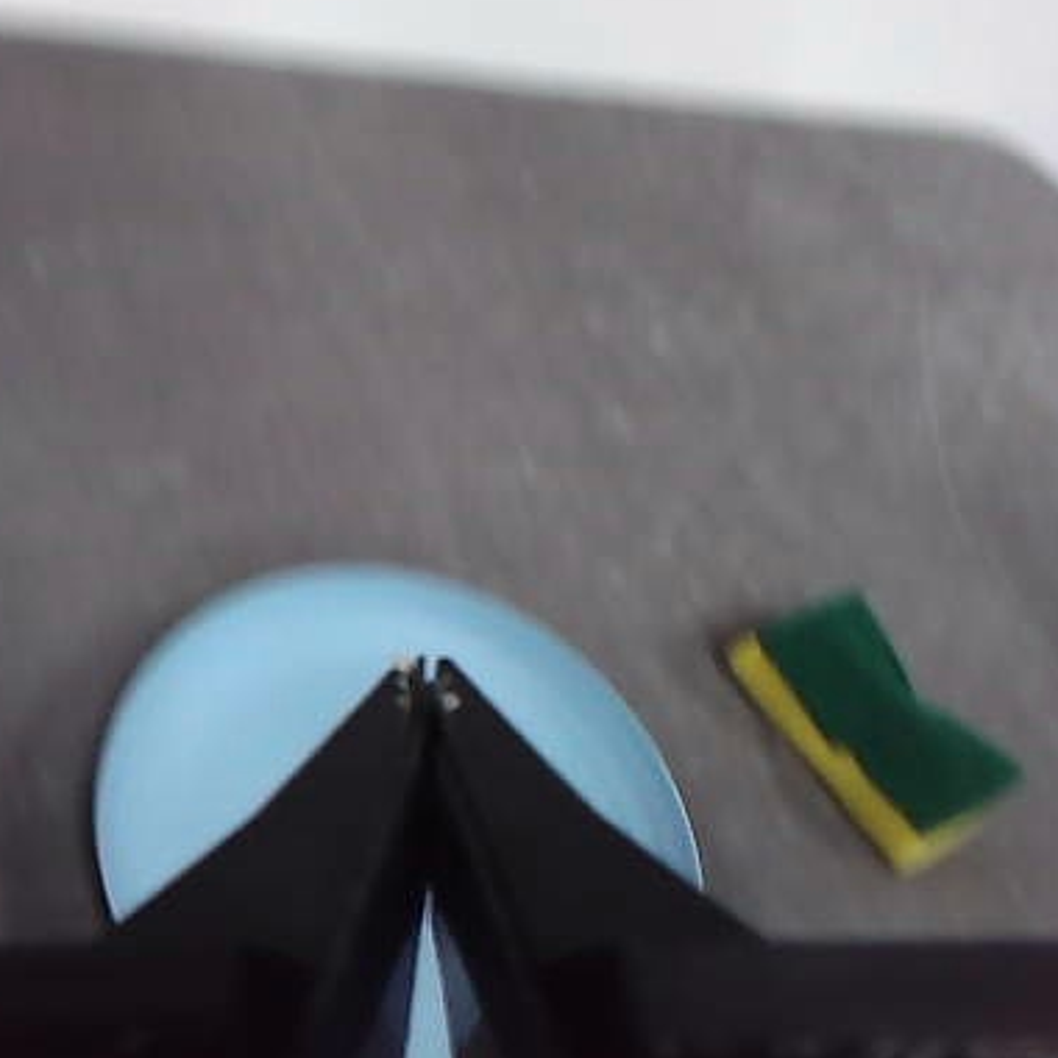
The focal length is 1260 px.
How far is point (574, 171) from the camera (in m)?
0.838
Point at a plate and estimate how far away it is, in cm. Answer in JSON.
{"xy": [240, 753], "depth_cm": 43.6}
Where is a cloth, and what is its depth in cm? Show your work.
Location: (878, 733)
Edges: (816, 770), (910, 682)
Size in pixels = √((910 − 816)² + (770 − 682)²) = 129 px
Real size ≈ 5.2 cm
Distance = focal length × real size ÷ size in pixels = 1260 × 5.2 ÷ 129 = 50.8 cm
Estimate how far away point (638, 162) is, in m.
0.875
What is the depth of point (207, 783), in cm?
42.3
